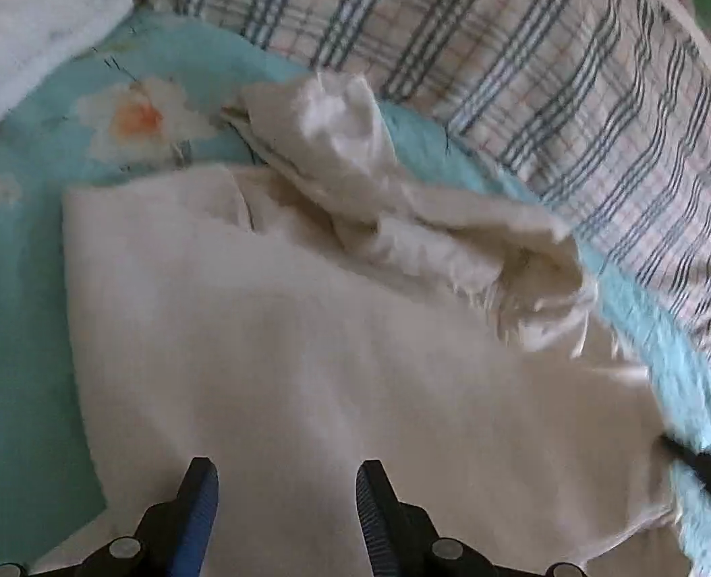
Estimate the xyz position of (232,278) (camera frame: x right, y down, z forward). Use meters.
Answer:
(-0.054, -0.005, 0.180)

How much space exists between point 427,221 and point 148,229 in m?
0.17

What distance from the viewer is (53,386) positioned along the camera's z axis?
130 mm

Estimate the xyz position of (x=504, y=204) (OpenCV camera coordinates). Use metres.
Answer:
(0.108, -0.063, 0.286)

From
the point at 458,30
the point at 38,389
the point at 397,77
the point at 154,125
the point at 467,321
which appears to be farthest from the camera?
the point at 397,77

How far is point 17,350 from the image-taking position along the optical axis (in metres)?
0.13

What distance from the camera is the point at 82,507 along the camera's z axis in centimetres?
11.0

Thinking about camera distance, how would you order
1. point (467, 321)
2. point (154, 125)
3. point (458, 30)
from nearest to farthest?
point (154, 125) → point (467, 321) → point (458, 30)

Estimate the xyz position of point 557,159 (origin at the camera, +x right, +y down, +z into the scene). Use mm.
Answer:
(239, -158, 437)

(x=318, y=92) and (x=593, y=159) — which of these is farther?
(x=593, y=159)

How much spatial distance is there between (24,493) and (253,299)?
0.12 metres

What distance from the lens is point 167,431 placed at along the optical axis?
4.96 inches

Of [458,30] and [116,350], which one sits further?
[458,30]

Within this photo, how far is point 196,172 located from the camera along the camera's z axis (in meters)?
0.23

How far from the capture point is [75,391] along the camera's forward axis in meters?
0.14

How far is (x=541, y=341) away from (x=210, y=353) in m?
0.29

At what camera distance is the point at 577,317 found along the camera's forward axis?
1.102ft

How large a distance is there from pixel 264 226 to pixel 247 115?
4.27 inches

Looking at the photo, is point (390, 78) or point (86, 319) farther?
point (390, 78)

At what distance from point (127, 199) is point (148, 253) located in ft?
0.13

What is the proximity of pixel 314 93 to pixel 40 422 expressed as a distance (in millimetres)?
241

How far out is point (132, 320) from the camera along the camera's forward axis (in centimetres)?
14.2

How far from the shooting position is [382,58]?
0.39 metres
